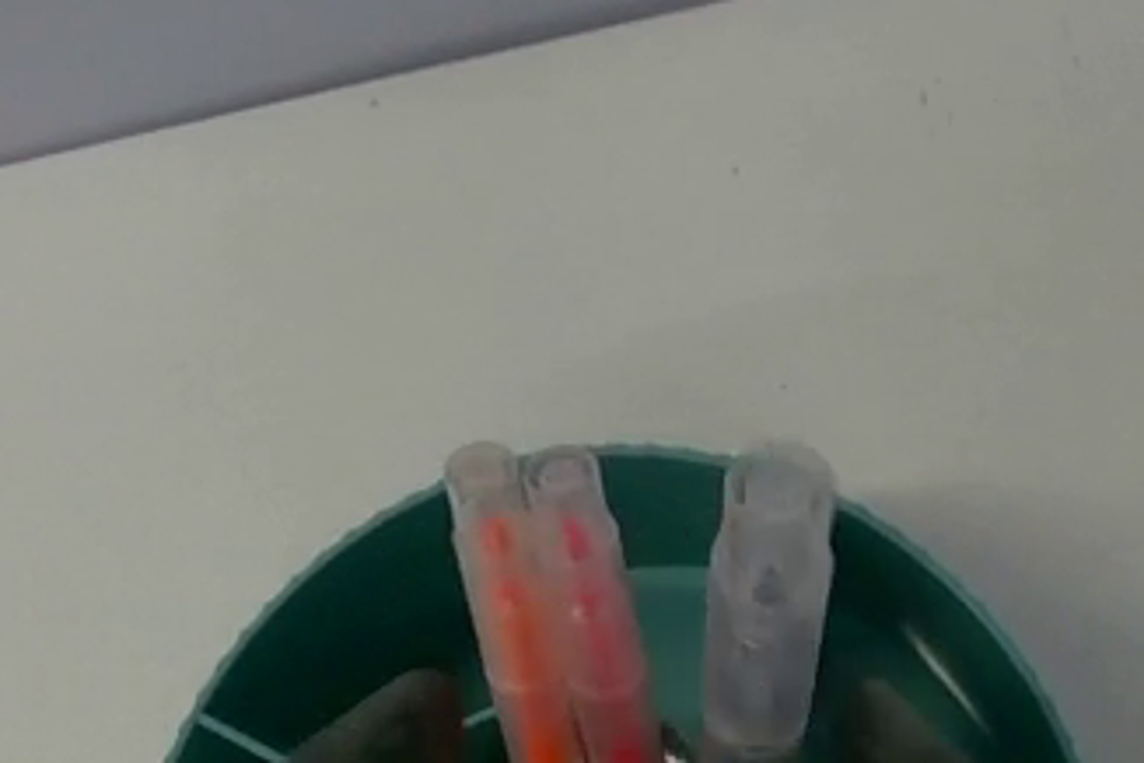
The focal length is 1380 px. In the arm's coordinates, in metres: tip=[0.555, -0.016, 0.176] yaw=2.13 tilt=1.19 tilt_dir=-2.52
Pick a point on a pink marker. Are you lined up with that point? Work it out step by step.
Pink marker: pixel (578, 544)
Going straight down, the gripper lands at: (673, 747)
Gap right in the image ≈ -0.006 m
Gap up in the image ≈ 0.018 m
Image right, in the arm's axes = (cos(yaw), sin(yaw)) = (cos(2.13), sin(2.13)) = (-0.531, 0.848)
Image up, in the arm's axes = (-sin(yaw), cos(yaw)) = (-0.848, -0.531)
Move = gap right × image right + gap up × image up = -0.006 × (-0.531, 0.848) + 0.018 × (-0.848, -0.531) = (-0.012, -0.015) m
Goal = tip + move = (0.555, -0.016) + (-0.012, -0.015) = (0.543, -0.031) m
Length of the move = √((-0.012)² + (-0.015)²) = 0.019 m
Lined up (within 0.02 m)? 0.019 < 0.02, so yes
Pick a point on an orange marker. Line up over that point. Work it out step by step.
Orange marker: pixel (526, 677)
Going straight down, the gripper lands at: (673, 747)
Gap right in the image ≈ -0.016 m
Gap up in the image ≈ 0.006 m
Image right, in the arm's axes = (cos(yaw), sin(yaw)) = (cos(2.13), sin(2.13)) = (-0.531, 0.848)
Image up, in the arm's axes = (-sin(yaw), cos(yaw)) = (-0.848, -0.531)
Move = gap right × image right + gap up × image up = -0.016 × (-0.531, 0.848) + 0.006 × (-0.848, -0.531) = (0.003, -0.017) m
Goal = tip + move = (0.555, -0.016) + (0.003, -0.017) = (0.558, -0.033) m
Length of the move = √(0.003² + (-0.017)²) = 0.017 m
Lined up to begin with (within 0.02 m)? 0.017 < 0.02, so yes
